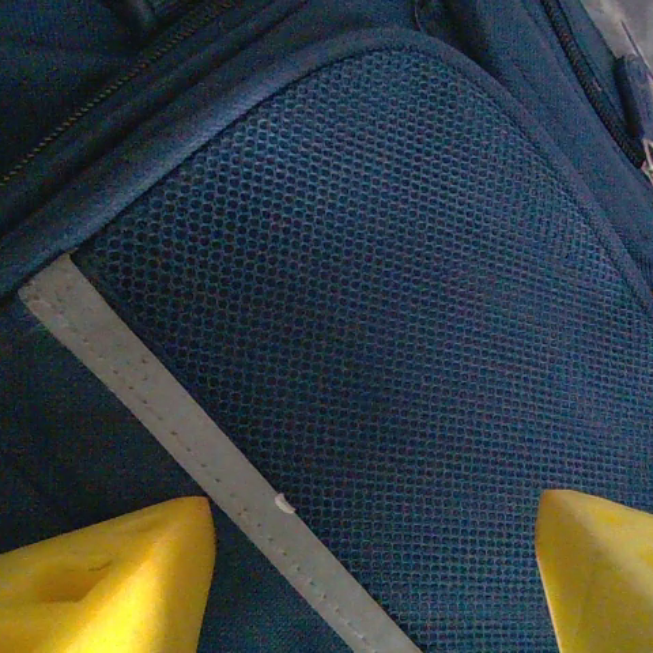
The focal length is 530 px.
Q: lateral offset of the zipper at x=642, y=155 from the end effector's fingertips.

Right 85 mm.

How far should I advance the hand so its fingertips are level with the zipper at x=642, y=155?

104 mm.

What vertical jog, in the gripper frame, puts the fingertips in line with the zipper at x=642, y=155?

Up 48 mm.

